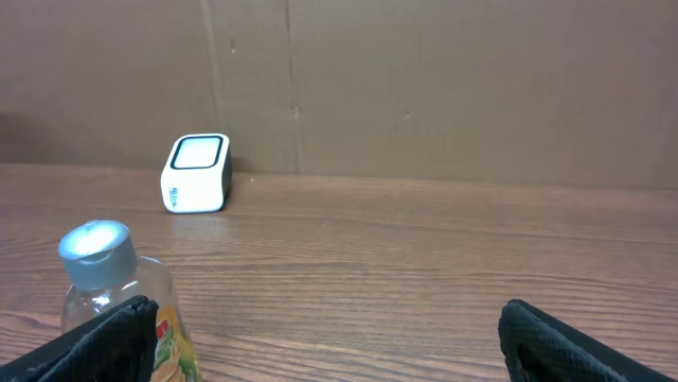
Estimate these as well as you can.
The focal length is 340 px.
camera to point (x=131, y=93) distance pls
64.3 centimeters
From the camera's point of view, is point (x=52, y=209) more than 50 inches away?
no
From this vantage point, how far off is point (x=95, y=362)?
7.1 centimeters
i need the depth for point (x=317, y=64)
57.0 centimeters
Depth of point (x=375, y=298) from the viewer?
35.6 centimeters
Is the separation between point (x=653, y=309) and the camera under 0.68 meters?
yes
